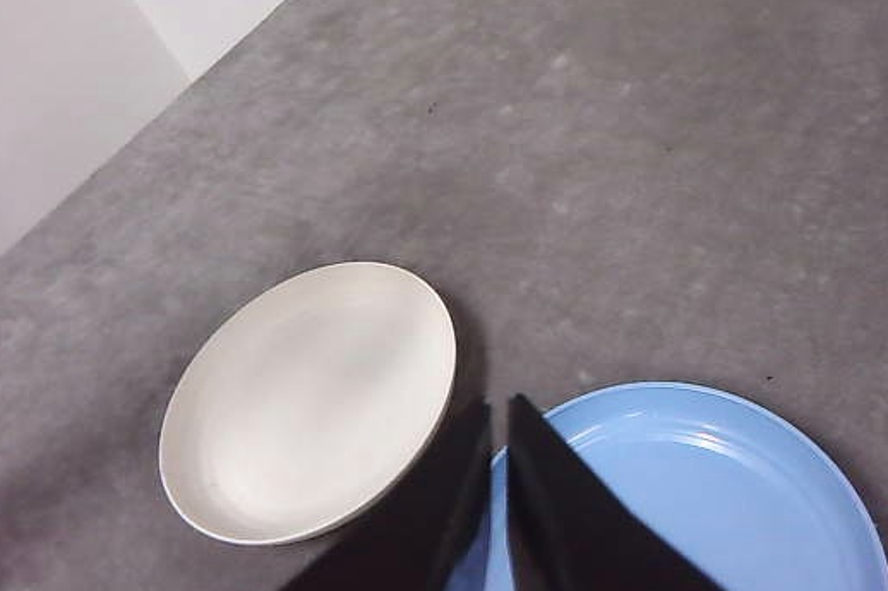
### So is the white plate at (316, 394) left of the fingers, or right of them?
left

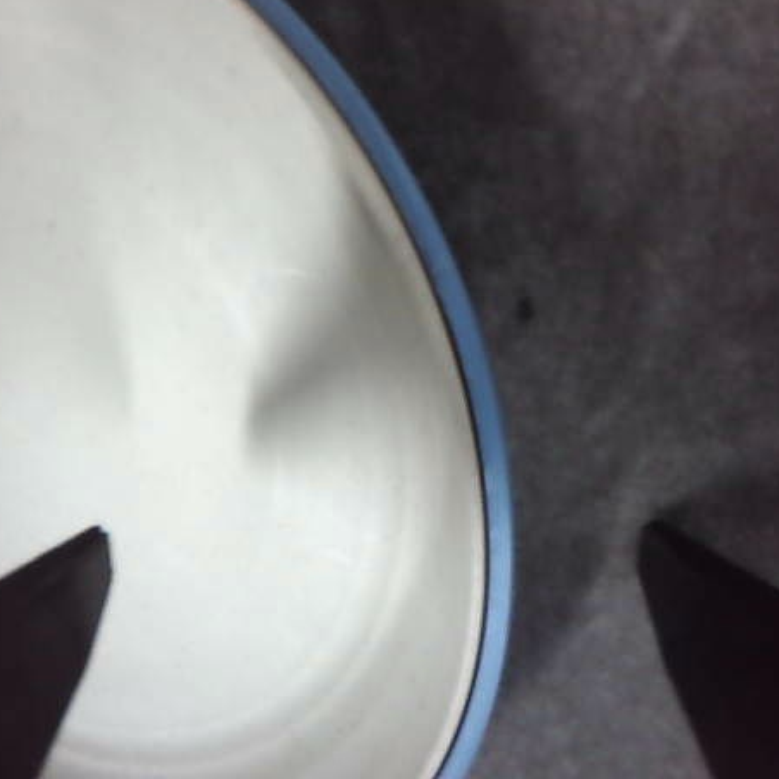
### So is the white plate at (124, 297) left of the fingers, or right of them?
left

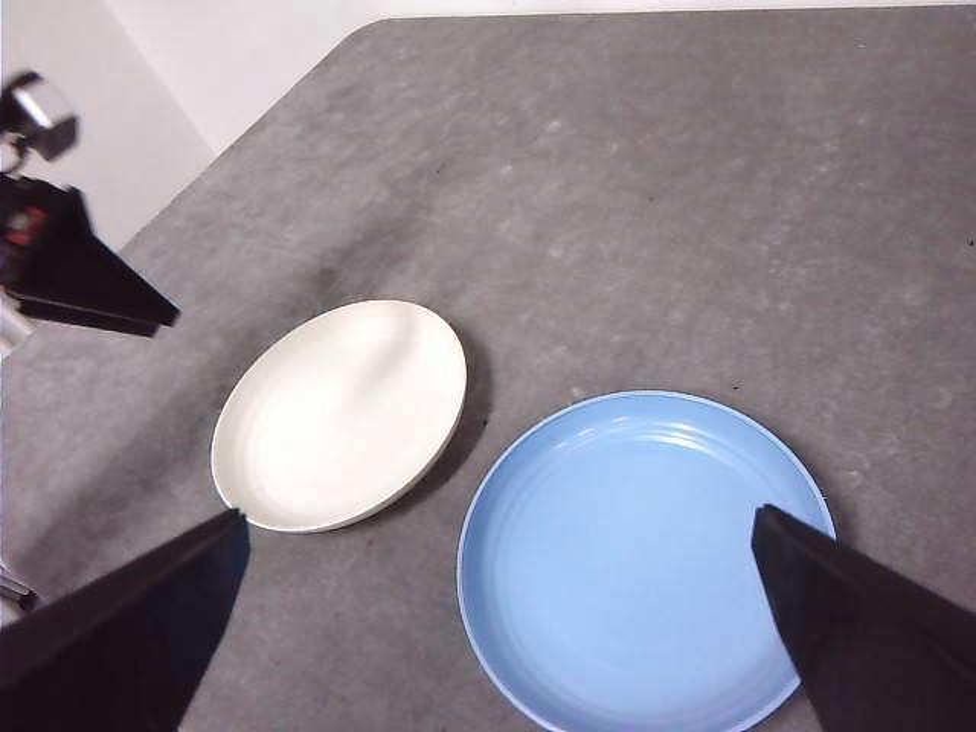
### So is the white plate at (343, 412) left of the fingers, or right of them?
left

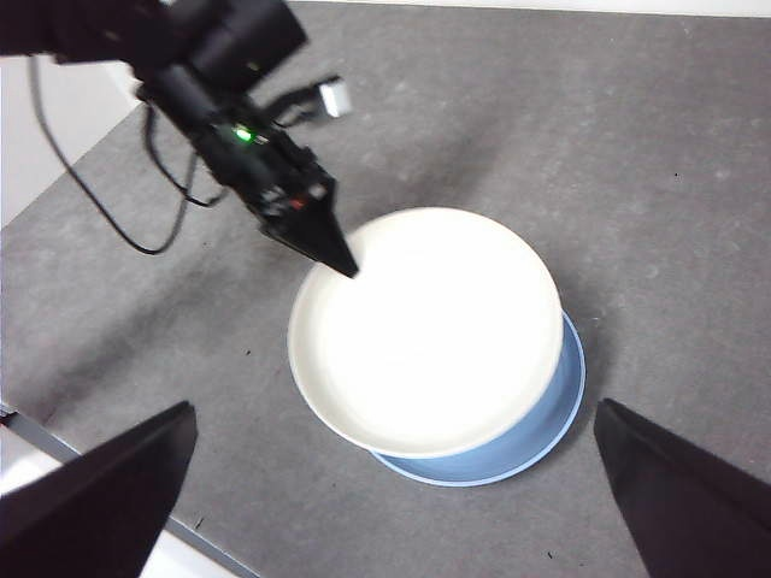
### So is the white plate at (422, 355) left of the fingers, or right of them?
right

